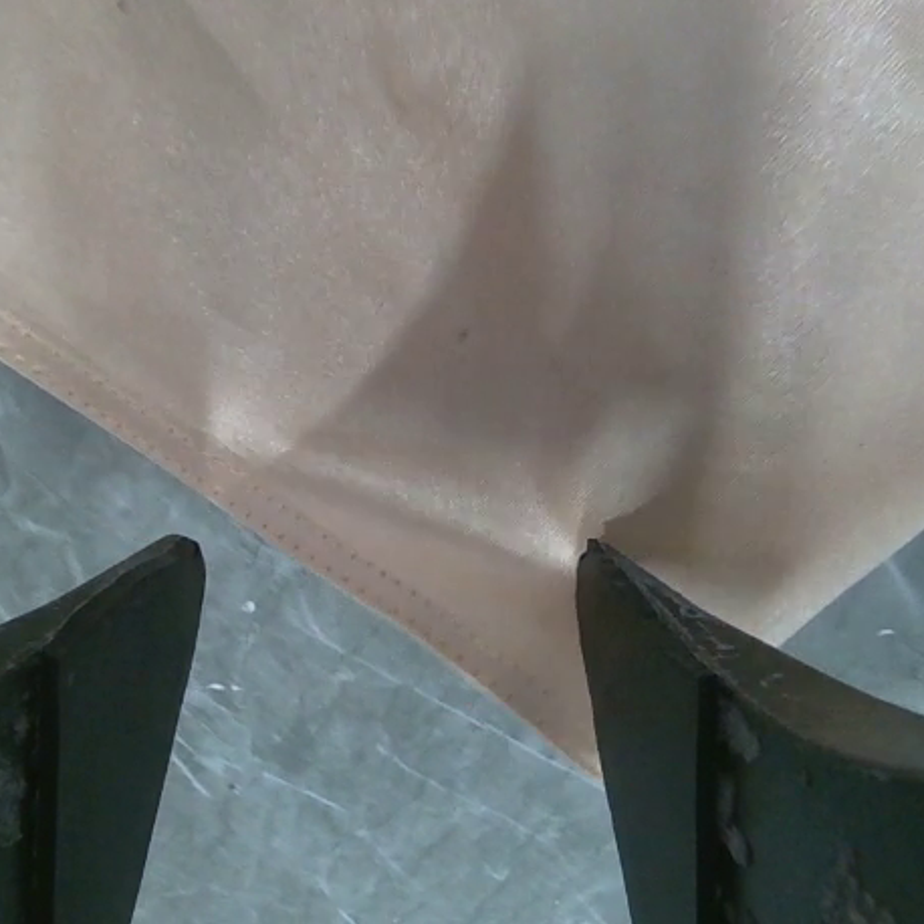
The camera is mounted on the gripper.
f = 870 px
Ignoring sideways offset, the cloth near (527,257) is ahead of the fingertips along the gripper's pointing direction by 2 cm.
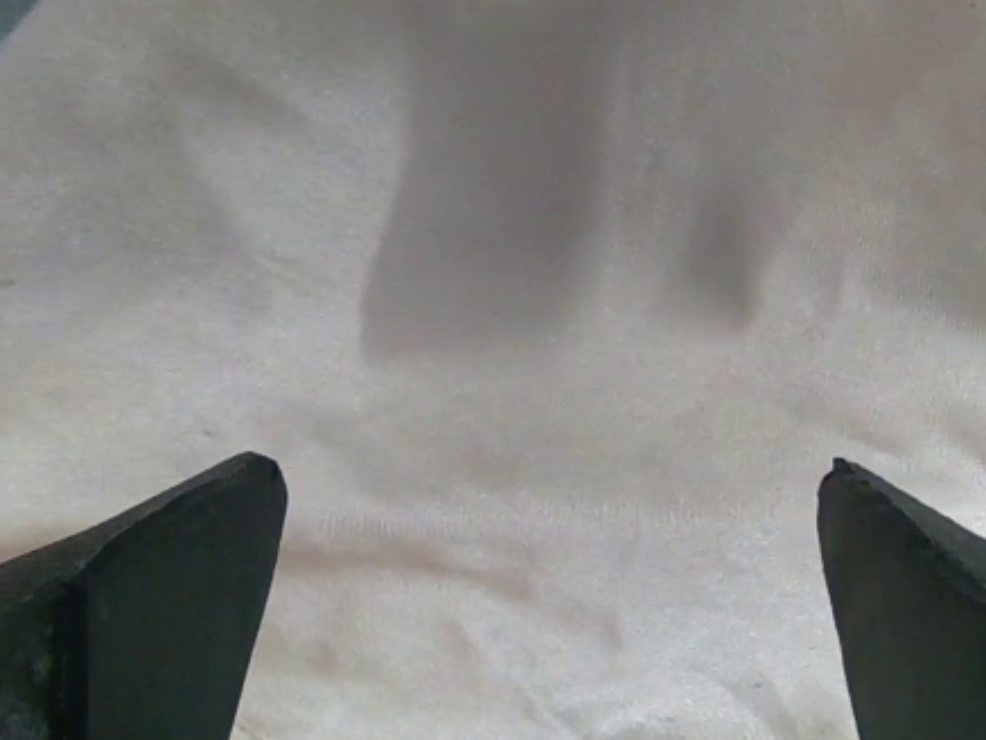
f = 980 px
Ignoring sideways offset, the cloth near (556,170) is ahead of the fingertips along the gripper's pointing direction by 4 cm.
